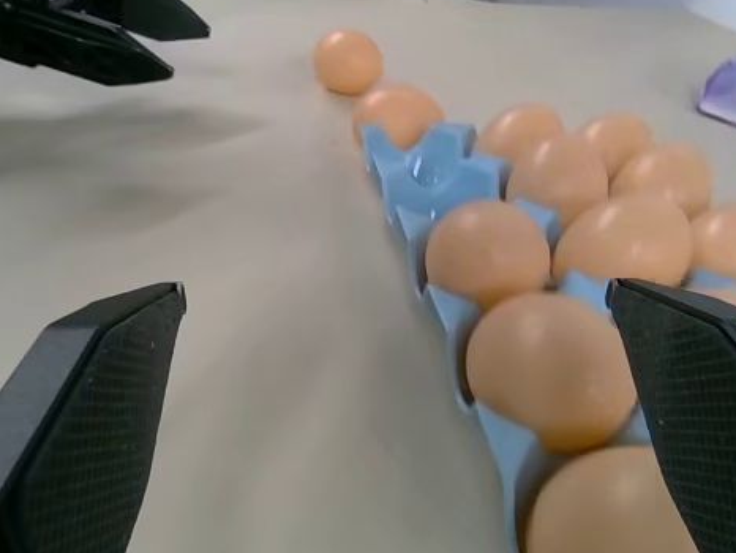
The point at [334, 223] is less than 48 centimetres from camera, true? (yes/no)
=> Yes.
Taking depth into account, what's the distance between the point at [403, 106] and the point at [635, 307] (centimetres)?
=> Straight line: 24.2 centimetres.
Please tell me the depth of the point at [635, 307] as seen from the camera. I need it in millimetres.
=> The camera is 98 millimetres from the point at [635, 307].
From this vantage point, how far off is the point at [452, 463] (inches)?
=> It's 7.4 inches away.
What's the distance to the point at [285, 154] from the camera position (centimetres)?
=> Close to 33.8 centimetres.
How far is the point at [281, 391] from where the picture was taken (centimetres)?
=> The depth is 20.4 centimetres.
